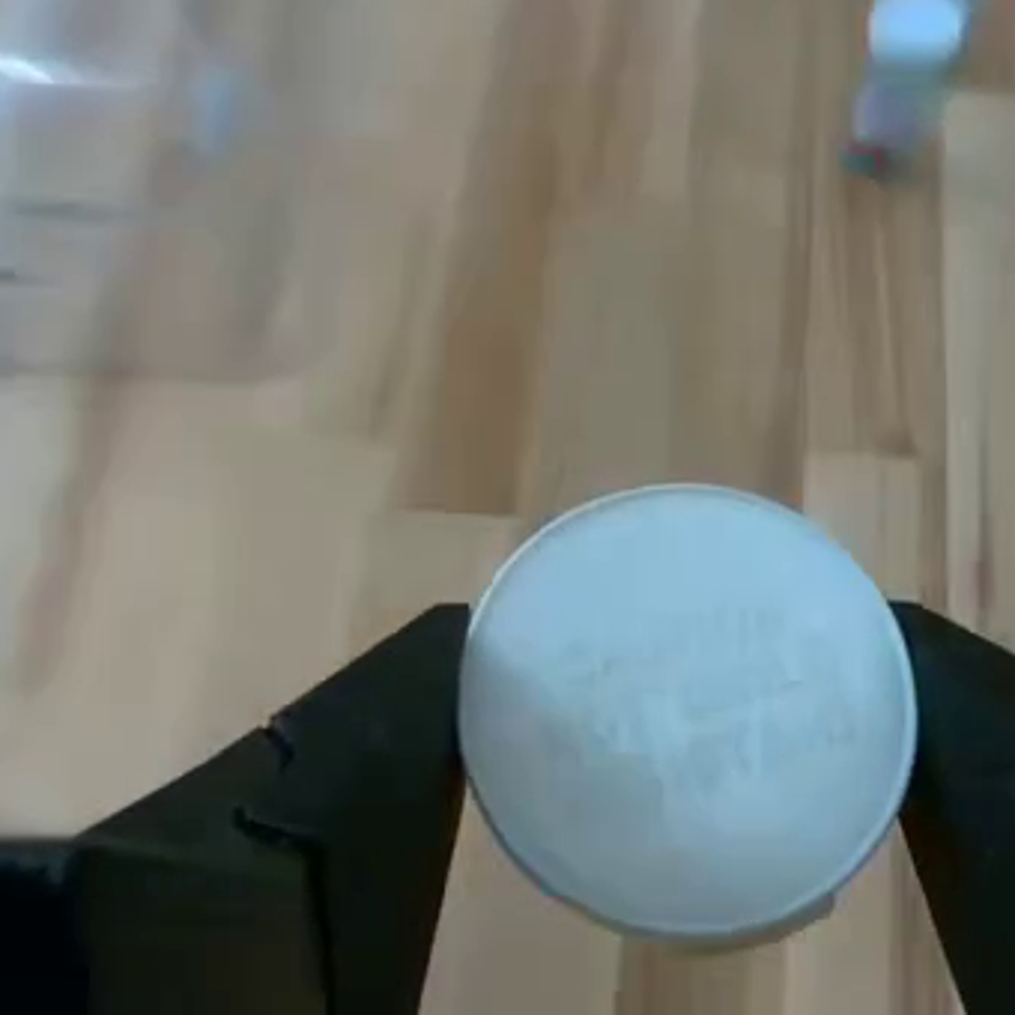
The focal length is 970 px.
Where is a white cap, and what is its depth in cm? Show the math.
Location: (691, 717)
Endpoints: (461, 714), (914, 714)
Size in pixels = 914 - 461 = 453 px
Physical size ~ 4.3 cm
Distance = focal length * physical size / size in pixels = 970 * 4.3 / 453 = 9.2 cm
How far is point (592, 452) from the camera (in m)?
0.310
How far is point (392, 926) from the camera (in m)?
0.079
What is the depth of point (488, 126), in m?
0.354
